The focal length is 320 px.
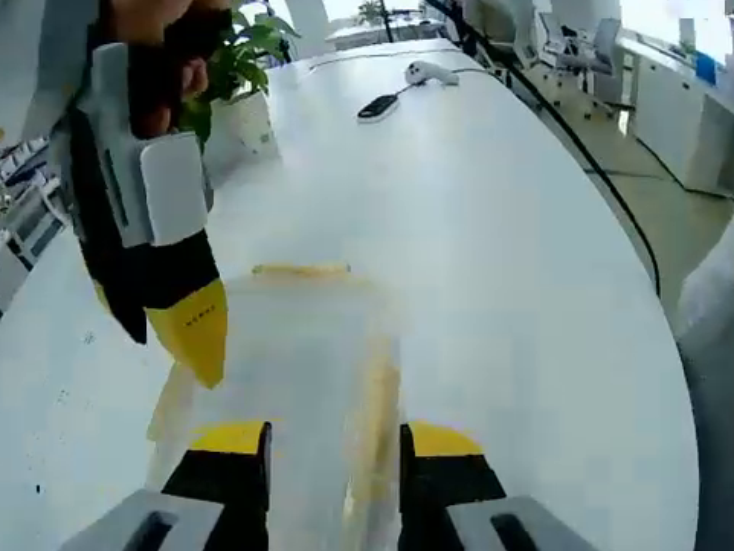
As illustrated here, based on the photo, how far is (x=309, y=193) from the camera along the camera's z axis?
38.9 centimetres

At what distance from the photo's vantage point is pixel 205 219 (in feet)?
0.318

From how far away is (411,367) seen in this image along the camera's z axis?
0.212 meters

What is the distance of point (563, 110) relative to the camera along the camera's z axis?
222.2 cm

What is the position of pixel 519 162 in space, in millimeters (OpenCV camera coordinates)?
(194, -139, 355)

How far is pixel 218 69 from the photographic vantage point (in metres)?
0.372

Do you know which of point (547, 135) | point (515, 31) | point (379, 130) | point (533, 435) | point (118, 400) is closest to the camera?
point (533, 435)

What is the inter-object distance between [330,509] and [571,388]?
0.170 meters

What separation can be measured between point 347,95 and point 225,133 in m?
0.346

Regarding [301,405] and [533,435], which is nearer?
[533,435]

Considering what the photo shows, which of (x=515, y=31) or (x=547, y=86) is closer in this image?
(x=515, y=31)

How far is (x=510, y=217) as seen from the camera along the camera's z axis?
0.292m

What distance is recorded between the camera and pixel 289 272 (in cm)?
29.8

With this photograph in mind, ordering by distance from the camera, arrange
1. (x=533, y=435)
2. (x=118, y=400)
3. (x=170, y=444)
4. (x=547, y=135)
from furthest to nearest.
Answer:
(x=547, y=135) > (x=118, y=400) > (x=170, y=444) > (x=533, y=435)

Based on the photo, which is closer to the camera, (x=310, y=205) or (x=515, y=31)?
(x=310, y=205)

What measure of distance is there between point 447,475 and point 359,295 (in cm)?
19.6

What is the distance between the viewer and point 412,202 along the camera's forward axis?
0.336m

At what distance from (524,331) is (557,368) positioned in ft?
0.123

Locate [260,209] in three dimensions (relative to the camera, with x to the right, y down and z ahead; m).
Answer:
(-0.134, -0.083, 0.387)

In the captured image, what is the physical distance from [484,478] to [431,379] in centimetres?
13.4

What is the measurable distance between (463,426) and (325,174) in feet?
1.133

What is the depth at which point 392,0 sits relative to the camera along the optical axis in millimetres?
2145

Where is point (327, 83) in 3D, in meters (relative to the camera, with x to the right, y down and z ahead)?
(-0.104, -0.557, 0.813)
